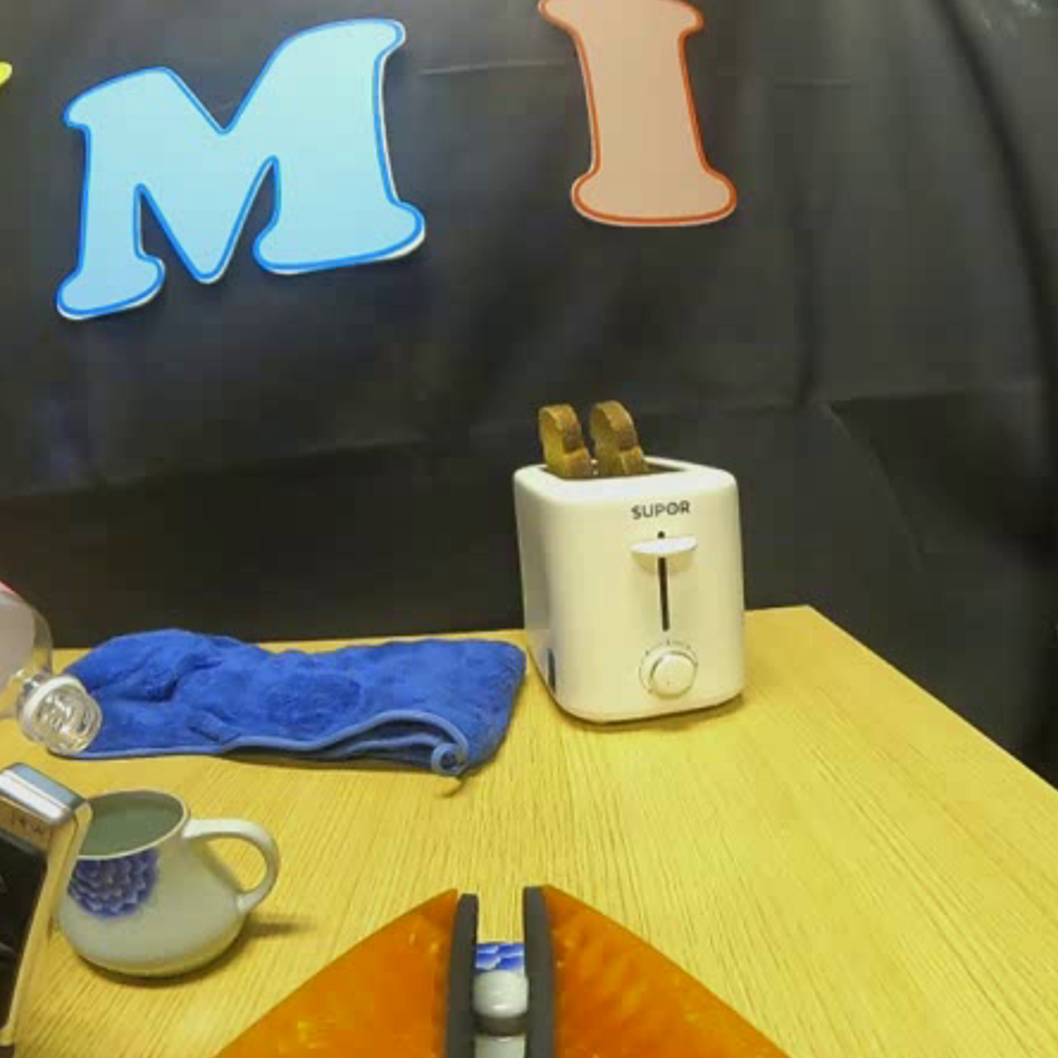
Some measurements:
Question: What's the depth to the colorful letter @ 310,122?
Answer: 56.3 centimeters

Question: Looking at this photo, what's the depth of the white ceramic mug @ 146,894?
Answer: 23.0 centimeters

